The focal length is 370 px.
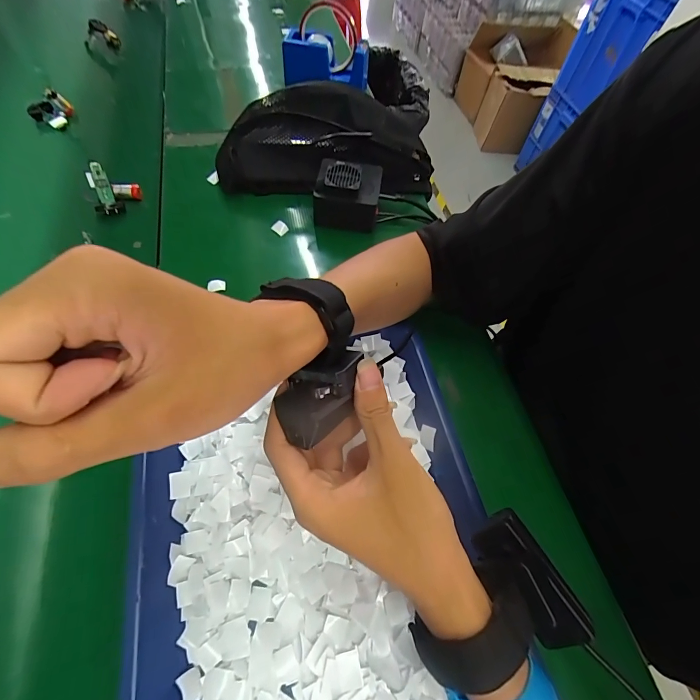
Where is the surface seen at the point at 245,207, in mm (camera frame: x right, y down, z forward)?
(-138, -188, 484)

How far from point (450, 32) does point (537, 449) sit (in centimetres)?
268.7

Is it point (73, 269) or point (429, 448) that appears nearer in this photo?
point (73, 269)

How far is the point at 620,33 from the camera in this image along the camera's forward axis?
4.191 feet

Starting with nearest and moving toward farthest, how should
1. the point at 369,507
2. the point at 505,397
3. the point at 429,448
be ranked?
the point at 369,507 → the point at 429,448 → the point at 505,397

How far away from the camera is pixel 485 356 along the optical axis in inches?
14.69

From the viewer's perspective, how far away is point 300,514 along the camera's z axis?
0.636 ft

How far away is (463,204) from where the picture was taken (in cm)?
183.4

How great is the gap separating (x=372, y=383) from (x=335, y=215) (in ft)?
0.989

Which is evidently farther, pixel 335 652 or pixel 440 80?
pixel 440 80

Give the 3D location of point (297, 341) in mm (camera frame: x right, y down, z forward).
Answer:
(-25, -4, 171)

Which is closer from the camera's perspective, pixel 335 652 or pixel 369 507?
pixel 369 507

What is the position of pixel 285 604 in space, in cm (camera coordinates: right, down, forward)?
(-4.5, 17.9, 25.7)

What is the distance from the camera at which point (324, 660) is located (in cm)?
23.7

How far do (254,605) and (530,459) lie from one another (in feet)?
0.883

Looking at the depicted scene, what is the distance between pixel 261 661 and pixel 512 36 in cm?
272.2

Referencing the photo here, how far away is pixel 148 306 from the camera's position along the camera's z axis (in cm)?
11.7

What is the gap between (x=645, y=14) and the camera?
115.7 cm

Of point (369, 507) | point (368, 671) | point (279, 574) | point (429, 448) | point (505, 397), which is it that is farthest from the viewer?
point (505, 397)

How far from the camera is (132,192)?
466 millimetres

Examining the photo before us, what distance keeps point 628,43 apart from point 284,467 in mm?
1754

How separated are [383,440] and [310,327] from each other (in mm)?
75

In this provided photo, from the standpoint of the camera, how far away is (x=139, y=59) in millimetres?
670
